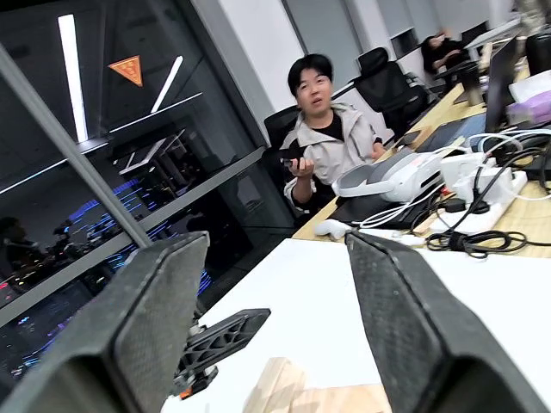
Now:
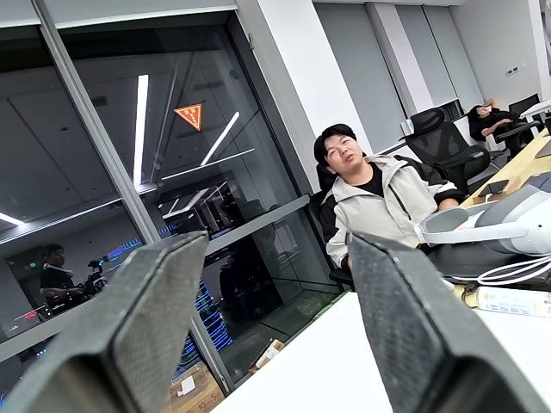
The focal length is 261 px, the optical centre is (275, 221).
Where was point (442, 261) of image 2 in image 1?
[350, 209]
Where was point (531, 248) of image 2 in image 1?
[398, 198]
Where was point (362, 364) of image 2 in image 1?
[283, 288]
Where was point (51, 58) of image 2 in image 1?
out of view
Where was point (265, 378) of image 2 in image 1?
[221, 306]
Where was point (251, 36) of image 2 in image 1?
out of view
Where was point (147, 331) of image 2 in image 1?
on the gripper
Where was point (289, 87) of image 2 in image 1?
[232, 32]
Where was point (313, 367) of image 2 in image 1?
[253, 294]
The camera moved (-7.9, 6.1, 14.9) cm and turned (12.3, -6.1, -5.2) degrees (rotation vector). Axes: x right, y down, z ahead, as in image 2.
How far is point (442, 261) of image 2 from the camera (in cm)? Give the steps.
In image 1: (350, 209)
Lens distortion: small
Without the rotation = (350, 209) rotated by (-12.3, 6.1, 5.2) degrees = (381, 275)
Disparity in x = 381 - 442 = -61 px
Pixels from centre = 381 - 275 = 106 px
Depth = (focal length * move right - pixels from centre * move ahead) / disparity = (261 * (-7.9) - 106 * 14.9) / (-61) = (-2061.9 - 1579.4) / (-61) = -3641.3 / (-61) = 59.7 cm
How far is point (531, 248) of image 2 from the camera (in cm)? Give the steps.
In image 1: (398, 198)
Lens distortion: small
Without the rotation = (398, 198) rotated by (-12.3, 6.1, 5.2) degrees = (434, 268)
Disparity in x = 434 - 531 = -97 px
Pixels from centre = 434 - 275 = 159 px
Depth = (focal length * move right - pixels from centre * move ahead) / disparity = (261 * (-7.9) - 159 * 14.9) / (-97) = (-2061.9 - 2369.1) / (-97) = -4431 / (-97) = 45.7 cm
